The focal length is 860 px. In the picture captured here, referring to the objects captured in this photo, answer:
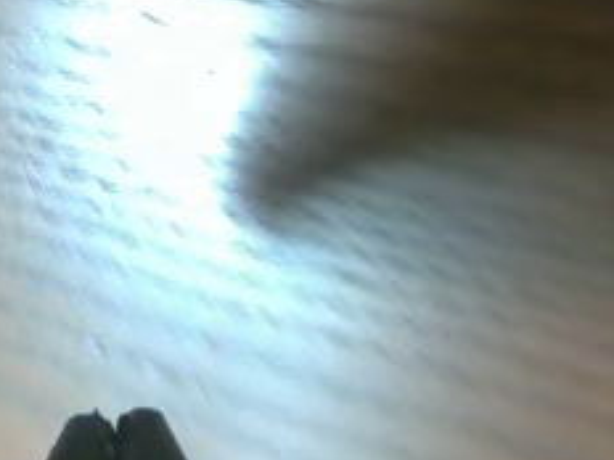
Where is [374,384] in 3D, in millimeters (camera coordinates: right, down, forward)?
(8, 20, 122)

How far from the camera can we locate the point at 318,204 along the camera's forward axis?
107 millimetres

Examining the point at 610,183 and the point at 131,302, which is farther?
the point at 131,302

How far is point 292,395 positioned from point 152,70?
5.2 centimetres

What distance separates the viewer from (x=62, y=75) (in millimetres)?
104

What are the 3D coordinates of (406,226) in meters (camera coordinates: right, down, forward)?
(0.011, -0.001, 0.106)

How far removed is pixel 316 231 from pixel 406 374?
0.024 m

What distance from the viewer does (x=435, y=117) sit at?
9.7cm

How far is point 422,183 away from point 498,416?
0.035m

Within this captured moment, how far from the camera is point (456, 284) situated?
109 millimetres

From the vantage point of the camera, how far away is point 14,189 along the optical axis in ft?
0.380

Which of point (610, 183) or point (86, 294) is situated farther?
point (86, 294)

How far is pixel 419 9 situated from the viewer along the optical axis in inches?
3.56

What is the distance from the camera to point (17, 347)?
5.33 inches

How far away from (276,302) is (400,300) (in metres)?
0.016

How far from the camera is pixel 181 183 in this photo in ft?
0.358

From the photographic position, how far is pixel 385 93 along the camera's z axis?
0.317 feet

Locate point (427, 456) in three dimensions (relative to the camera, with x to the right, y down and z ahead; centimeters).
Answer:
(1.5, 3.1, 12.7)

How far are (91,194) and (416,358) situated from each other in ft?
0.155

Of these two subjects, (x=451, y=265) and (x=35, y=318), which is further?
(x=35, y=318)
